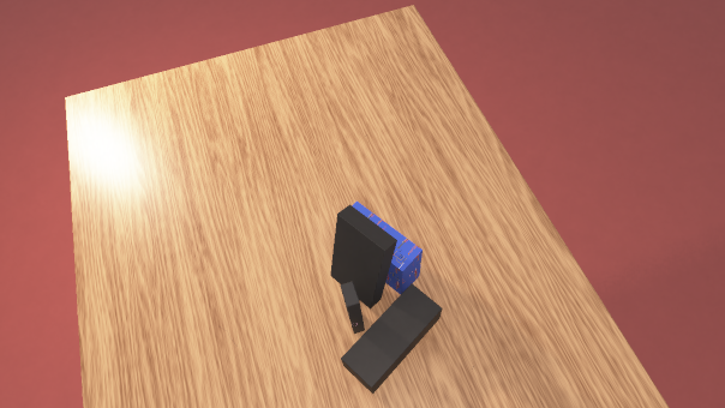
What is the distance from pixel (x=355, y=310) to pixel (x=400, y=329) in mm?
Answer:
62
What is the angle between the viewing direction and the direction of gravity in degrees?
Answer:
32
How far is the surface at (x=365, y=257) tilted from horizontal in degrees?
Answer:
75
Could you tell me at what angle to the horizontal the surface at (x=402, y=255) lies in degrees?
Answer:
0
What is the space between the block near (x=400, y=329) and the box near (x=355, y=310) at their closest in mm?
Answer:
11
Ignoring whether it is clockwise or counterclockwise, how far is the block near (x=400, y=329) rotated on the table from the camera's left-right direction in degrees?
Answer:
46
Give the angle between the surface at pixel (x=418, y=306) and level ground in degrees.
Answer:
0
